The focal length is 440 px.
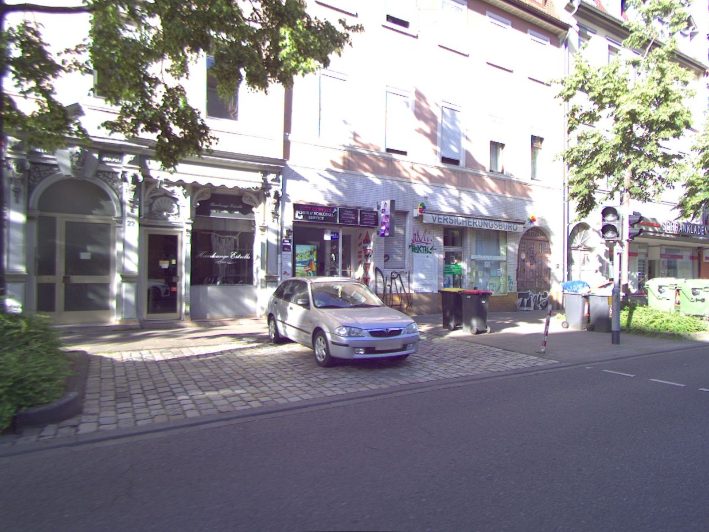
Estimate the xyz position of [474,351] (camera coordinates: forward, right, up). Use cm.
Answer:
(851, 236, -160)

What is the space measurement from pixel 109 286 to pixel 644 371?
450 inches

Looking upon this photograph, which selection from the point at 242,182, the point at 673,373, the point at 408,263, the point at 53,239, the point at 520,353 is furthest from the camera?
the point at 408,263

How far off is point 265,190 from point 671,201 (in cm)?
2355

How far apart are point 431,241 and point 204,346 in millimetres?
9282

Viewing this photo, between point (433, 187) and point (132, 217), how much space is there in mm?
9688

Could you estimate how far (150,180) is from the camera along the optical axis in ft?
36.2

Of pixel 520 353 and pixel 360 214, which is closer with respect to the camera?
pixel 520 353

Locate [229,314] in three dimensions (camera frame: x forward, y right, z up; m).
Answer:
(12.26, -3.49, -1.31)

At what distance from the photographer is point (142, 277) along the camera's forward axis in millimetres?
11218

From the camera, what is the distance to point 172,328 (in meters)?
10.6

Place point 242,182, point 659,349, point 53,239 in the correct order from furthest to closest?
point 242,182, point 53,239, point 659,349

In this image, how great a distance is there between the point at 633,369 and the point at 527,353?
1.76 meters

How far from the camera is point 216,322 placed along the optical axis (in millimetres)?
11588

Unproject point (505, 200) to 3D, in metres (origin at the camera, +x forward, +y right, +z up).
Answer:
(17.48, 6.07, 2.51)

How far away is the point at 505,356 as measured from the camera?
811cm

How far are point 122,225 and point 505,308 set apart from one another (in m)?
13.7

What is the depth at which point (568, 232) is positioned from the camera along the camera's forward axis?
2213cm

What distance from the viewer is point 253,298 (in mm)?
12622

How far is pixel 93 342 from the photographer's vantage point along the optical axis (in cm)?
867

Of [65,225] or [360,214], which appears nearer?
[65,225]

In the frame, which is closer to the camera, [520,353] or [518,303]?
[520,353]

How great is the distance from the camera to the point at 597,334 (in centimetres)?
1094
